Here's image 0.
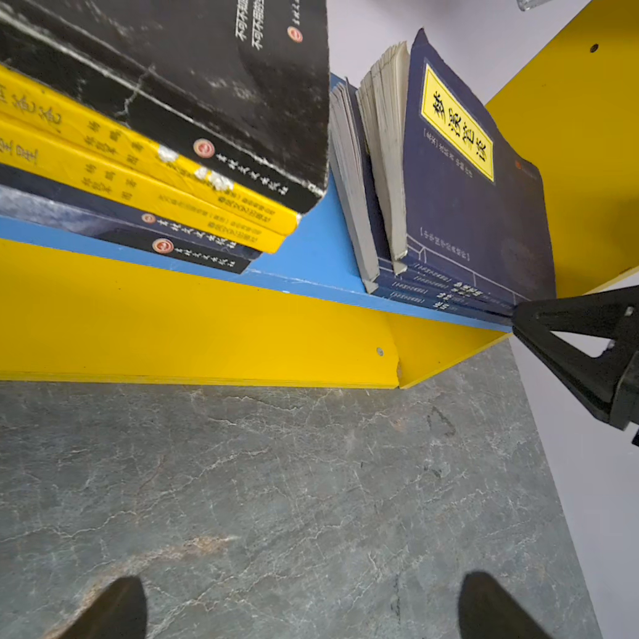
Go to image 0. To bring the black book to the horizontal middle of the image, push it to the right.
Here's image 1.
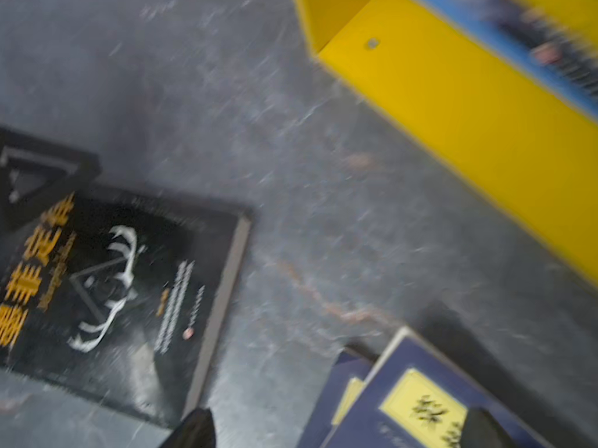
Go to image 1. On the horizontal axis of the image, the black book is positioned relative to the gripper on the left.
